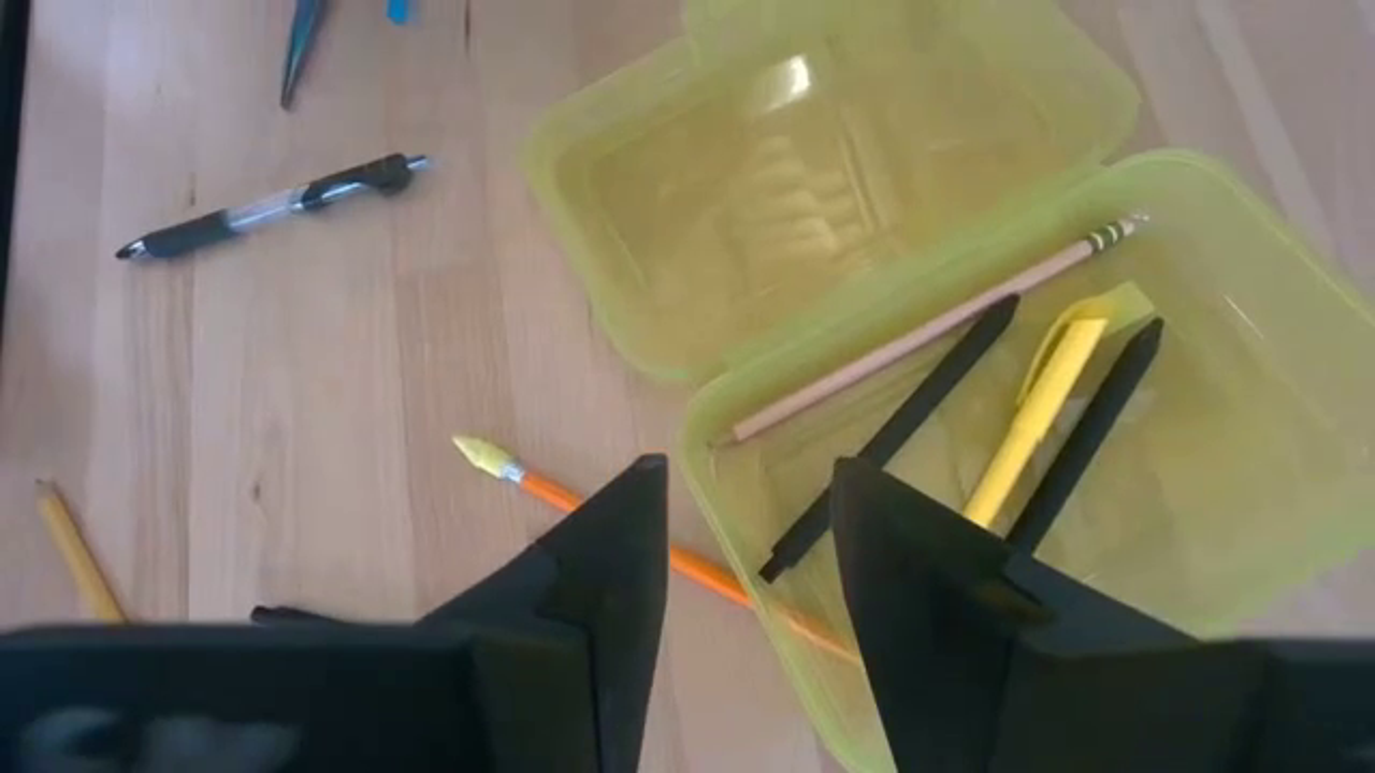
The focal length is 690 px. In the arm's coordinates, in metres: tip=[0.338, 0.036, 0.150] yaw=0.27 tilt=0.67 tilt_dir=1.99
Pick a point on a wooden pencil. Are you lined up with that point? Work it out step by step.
Wooden pencil: pixel (924, 333)
Spot straight below the gripper: (763, 559)
Gap right in the picture ≈ 0.065 m
Gap up in the picture ≈ 0.084 m
Picture right, in the arm's axes = (cos(yaw), sin(yaw)) = (cos(0.27), sin(0.27)) = (0.964, 0.267)
Picture up, in the arm's axes = (-sin(yaw), cos(yaw)) = (-0.267, 0.964)
Move = gap right × picture right + gap up × picture up = 0.065 × (0.964, 0.267) + 0.084 × (-0.267, 0.964) = (0.040, 0.098) m
Target = tip + move = (0.338, 0.036) + (0.040, 0.098) = (0.378, 0.134) m
Length of the move = √(0.040² + 0.098²) = 0.106 m
Lined up (within 0.02 m)? 0.106 ≥ 0.02, so no
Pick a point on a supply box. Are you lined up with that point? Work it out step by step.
Supply box: pixel (645, 280)
Spot straight below the gripper: (763, 559)
Gap right in the picture ≈ -0.045 m
Gap up in the picture ≈ 0.112 m
Picture right, in the arm's axes = (cos(yaw), sin(yaw)) = (cos(0.27), sin(0.27)) = (0.964, 0.267)
Picture up, in the arm's axes = (-sin(yaw), cos(yaw)) = (-0.267, 0.964)
Move = gap right × picture right + gap up × picture up = -0.045 × (0.964, 0.267) + 0.112 × (-0.267, 0.964) = (-0.073, 0.096) m
Target = tip + move = (0.338, 0.036) + (-0.073, 0.096) = (0.265, 0.132) m
Length of the move = √((-0.073)² + 0.096²) = 0.121 m
Lined up (within 0.02 m)? 0.121 ≥ 0.02, so no
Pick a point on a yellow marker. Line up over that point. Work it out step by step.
Yellow marker: pixel (1032, 409)
Spot straight below the gripper: (763, 559)
Gap right in the picture ≈ 0.097 m
Gap up in the picture ≈ 0.051 m
Picture right, in the arm's axes = (cos(yaw), sin(yaw)) = (cos(0.27), sin(0.27)) = (0.964, 0.267)
Picture up, in the arm's axes = (-sin(yaw), cos(yaw)) = (-0.267, 0.964)
Move = gap right × picture right + gap up × picture up = 0.097 × (0.964, 0.267) + 0.051 × (-0.267, 0.964) = (0.080, 0.075) m
Target = tip + move = (0.338, 0.036) + (0.080, 0.075) = (0.418, 0.111) m
Length of the move = √(0.080² + 0.075²) = 0.110 m
Lined up before the move (within 0.02 m)? 0.110 ≥ 0.02, so no
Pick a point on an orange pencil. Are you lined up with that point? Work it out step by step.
Orange pencil: pixel (553, 494)
Spot straight below the gripper: (763, 559)
Gap right in the picture ≈ -0.078 m
Gap up in the picture ≈ 0.024 m
Picture right, in the arm's axes = (cos(yaw), sin(yaw)) = (cos(0.27), sin(0.27)) = (0.964, 0.267)
Picture up, in the arm's axes = (-sin(yaw), cos(yaw)) = (-0.267, 0.964)
Move = gap right × picture right + gap up × picture up = -0.078 × (0.964, 0.267) + 0.024 × (-0.267, 0.964) = (-0.082, 0.002) m
Target = tip + move = (0.338, 0.036) + (-0.082, 0.002) = (0.256, 0.038) m
Length of the move = √((-0.082)² + 0.002²) = 0.082 m
Lined up (within 0.02 m)? 0.082 ≥ 0.02, so no
